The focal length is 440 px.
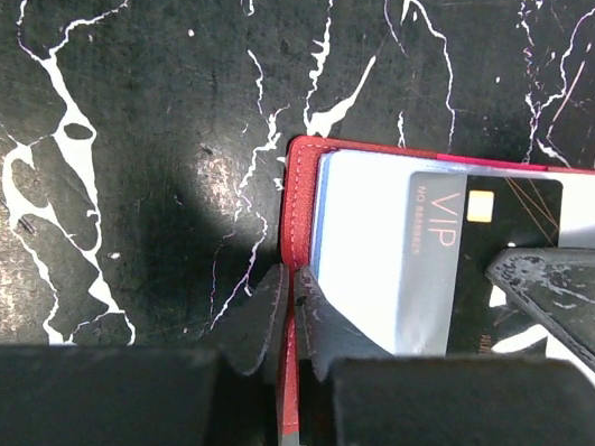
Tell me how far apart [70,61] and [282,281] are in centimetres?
8.6

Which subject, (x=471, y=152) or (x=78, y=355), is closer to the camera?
(x=78, y=355)

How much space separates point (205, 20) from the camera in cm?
12.9

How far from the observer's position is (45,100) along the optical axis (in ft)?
0.390

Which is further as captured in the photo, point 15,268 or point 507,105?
point 507,105

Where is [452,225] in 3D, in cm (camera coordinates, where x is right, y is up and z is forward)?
(5.6, -0.1, 15.9)

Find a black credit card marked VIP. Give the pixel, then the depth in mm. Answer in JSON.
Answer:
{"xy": [490, 249], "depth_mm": 161}

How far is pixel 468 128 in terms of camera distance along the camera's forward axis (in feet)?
0.556

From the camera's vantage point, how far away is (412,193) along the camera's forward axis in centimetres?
15.7

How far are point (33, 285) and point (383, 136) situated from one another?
4.84 inches

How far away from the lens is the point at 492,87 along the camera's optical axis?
0.170 metres

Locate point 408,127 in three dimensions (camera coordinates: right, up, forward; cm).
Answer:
(4.1, 3.5, 16.0)

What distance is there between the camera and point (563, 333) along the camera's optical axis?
0.466 feet

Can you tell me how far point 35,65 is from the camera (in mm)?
116

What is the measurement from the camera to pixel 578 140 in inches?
7.52

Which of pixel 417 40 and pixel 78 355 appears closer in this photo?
pixel 78 355

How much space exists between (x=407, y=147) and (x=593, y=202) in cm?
7.4

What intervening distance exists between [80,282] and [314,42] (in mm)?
105
